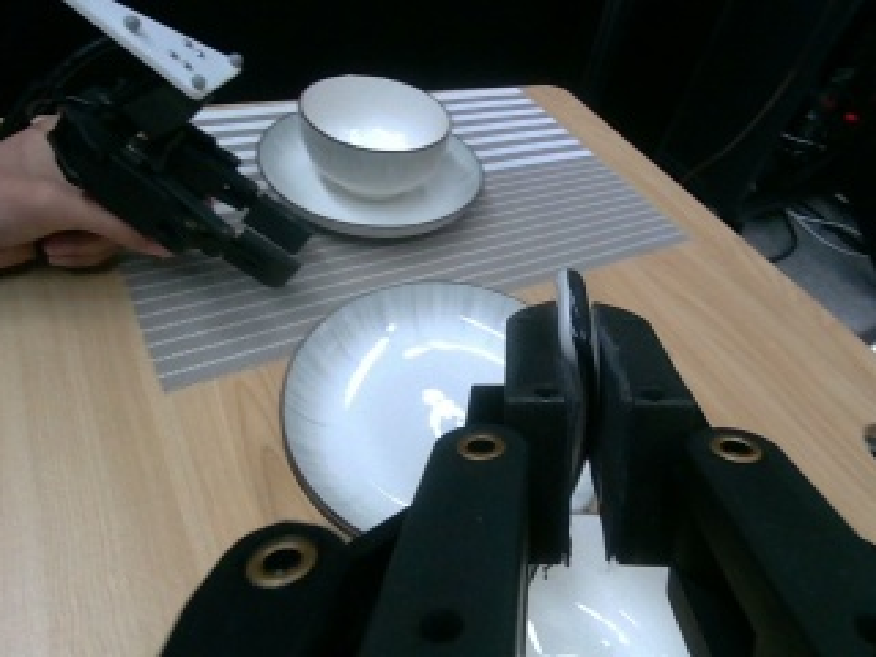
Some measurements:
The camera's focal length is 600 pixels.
Give the depth of the bowl seen at (376, 124) relative to the camera. Use metres. Leave out the unit.
0.497

width of the bowl seen at (376, 124) (metres)? Leave out the unit.
0.109

